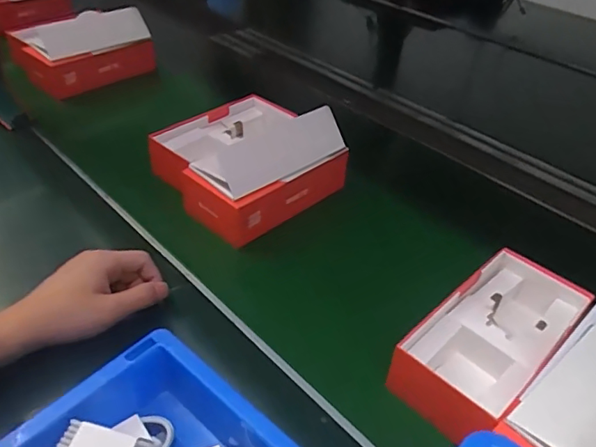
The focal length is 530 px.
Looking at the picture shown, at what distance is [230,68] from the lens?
921mm

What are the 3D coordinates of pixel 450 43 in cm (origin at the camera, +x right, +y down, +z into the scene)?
(37.8, -44.7, 132.5)

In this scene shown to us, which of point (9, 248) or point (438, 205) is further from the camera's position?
point (438, 205)

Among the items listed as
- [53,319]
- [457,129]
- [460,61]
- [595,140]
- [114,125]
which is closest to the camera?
[53,319]

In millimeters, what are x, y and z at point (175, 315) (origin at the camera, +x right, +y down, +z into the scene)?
(-108, 82, 465)

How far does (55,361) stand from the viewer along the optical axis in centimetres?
42.3

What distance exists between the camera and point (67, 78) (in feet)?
2.656

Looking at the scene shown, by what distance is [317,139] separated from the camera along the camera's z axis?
1.971 ft

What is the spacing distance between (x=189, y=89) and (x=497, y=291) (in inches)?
25.62

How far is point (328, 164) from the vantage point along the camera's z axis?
24.19 inches

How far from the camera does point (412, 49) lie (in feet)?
4.470

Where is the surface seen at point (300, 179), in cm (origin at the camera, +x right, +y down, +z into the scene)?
(0.2, -4.9, 59.0)

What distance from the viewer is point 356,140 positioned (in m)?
1.328

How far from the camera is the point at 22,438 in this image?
0.317m

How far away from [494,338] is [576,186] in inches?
14.10

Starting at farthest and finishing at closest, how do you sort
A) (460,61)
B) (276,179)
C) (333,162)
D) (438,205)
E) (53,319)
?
(460,61) → (438,205) → (333,162) → (276,179) → (53,319)

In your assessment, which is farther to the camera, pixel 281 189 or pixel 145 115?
pixel 145 115

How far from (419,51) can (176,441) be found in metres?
1.217

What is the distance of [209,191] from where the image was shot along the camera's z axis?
1.796ft

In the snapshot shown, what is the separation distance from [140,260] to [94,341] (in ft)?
0.259

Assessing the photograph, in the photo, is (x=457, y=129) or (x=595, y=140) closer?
(x=457, y=129)

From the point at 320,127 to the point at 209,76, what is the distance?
0.384 m

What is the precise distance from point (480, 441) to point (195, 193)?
38.4 cm
